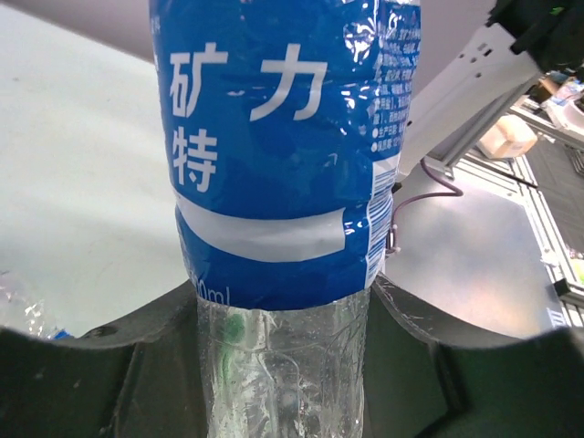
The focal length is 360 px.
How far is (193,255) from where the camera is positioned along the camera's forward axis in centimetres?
8.5

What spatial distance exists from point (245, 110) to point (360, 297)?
0.06 metres

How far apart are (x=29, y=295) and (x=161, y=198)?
0.19m

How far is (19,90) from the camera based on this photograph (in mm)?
533

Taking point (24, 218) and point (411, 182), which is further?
point (411, 182)

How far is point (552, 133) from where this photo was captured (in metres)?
1.17

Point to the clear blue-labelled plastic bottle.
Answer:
(265, 164)

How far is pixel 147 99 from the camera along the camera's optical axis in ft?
2.02

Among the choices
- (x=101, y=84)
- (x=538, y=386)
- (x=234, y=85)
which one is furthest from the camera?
(x=101, y=84)

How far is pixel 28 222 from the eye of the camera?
422 millimetres

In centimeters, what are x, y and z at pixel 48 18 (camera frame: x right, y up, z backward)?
(-47.8, 39.4, -68.6)

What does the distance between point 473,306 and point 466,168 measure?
390 mm

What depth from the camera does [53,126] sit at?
515 mm

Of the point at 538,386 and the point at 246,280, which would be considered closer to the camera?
the point at 538,386

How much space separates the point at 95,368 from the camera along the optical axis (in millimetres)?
50

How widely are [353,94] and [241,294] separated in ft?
0.17

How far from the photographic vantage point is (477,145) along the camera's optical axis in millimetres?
923

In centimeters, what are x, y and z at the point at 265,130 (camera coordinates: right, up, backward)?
(-0.6, 1.8, -6.9)
